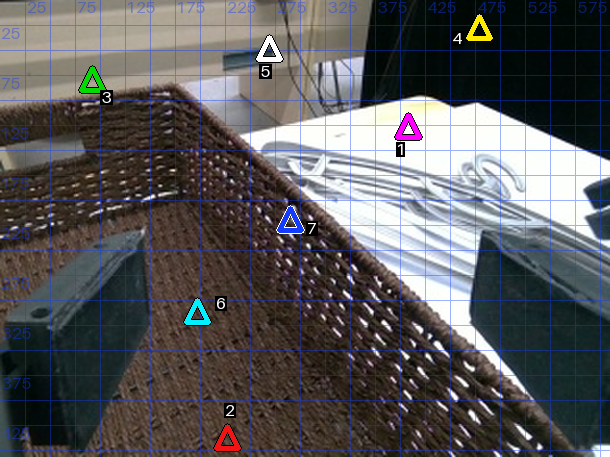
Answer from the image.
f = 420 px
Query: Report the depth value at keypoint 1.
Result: Roughly 60.6 cm
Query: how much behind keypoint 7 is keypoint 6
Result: Roughly 5.6 cm
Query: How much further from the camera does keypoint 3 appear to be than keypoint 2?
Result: Roughly 102.4 cm
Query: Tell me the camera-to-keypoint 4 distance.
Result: Roughly 125.4 cm
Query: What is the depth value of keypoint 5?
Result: Roughly 154.8 cm
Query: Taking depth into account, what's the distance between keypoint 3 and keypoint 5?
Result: Roughly 64.8 cm
